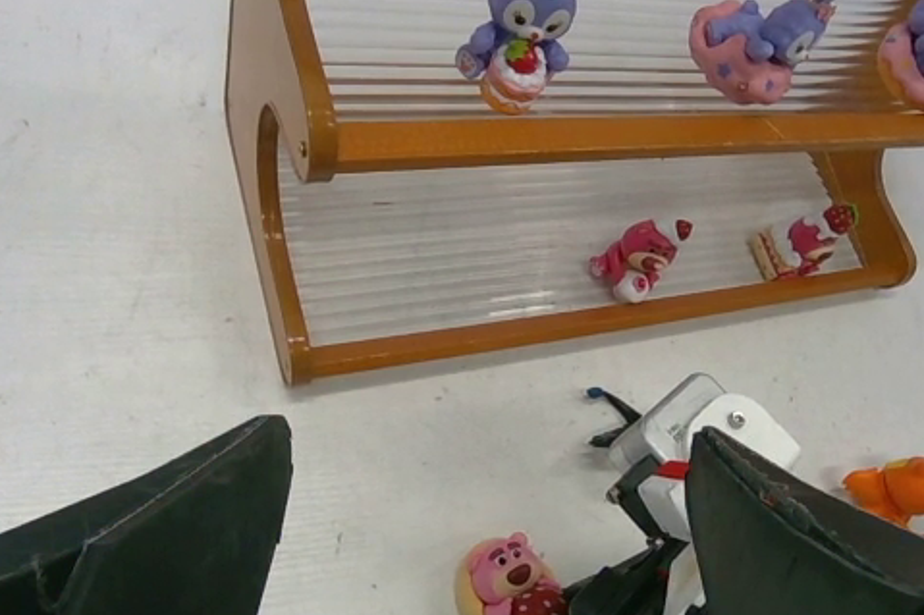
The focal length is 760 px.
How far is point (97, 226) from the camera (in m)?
0.41
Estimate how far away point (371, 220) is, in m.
0.47
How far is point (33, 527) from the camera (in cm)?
9.0
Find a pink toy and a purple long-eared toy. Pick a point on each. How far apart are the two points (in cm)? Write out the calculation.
Pink toy: pixel (641, 255), depth ≈ 48.3 cm
Purple long-eared toy: pixel (517, 53), depth ≈ 31.5 cm
Offset in the image plane ≈ 10.2 cm
Depth offset = 48.3 - 31.5 = 16.8 cm
Total distance = √(offset in the image plane² + depth offset²) = √(10.2² + 16.8²) = 19.7 cm
